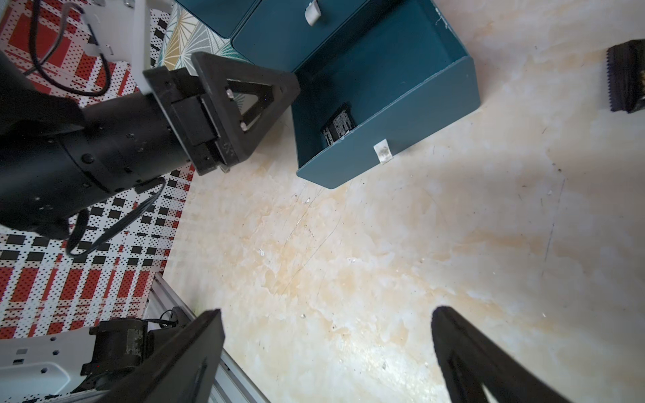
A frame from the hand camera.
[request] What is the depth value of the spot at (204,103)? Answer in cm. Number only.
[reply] 14.9
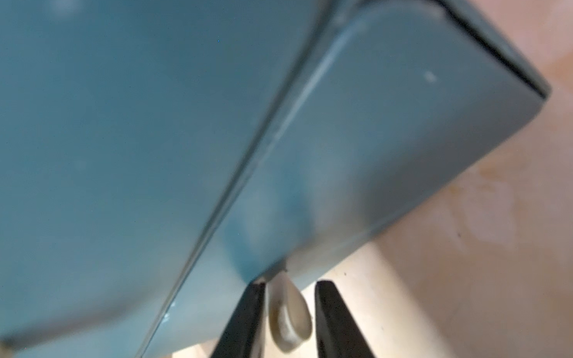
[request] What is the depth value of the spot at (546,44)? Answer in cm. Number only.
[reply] 6.8
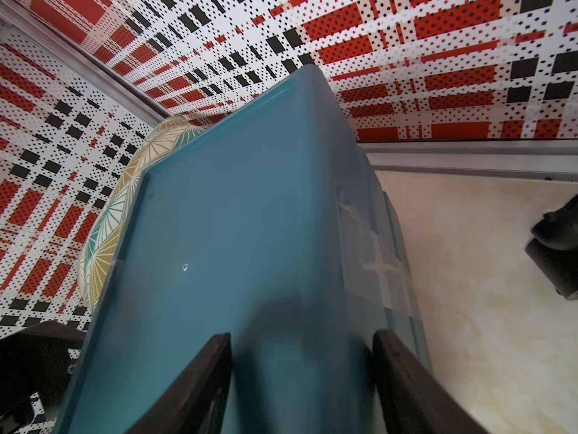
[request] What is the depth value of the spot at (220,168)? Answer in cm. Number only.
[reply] 16.4
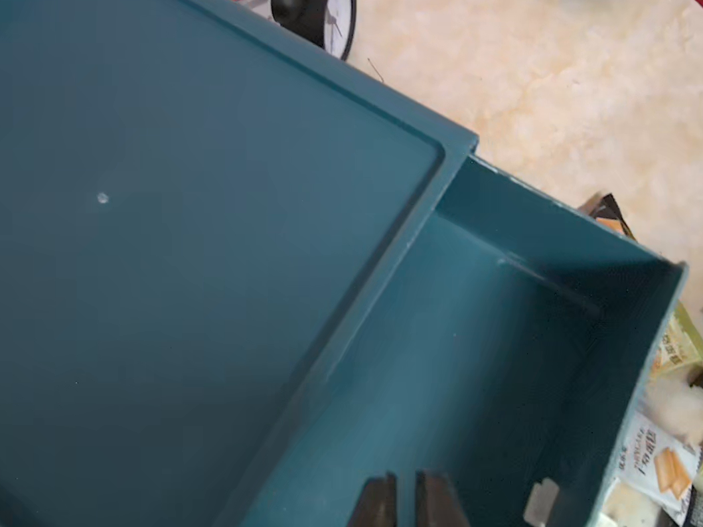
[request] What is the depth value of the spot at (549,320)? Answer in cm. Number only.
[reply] 20.9
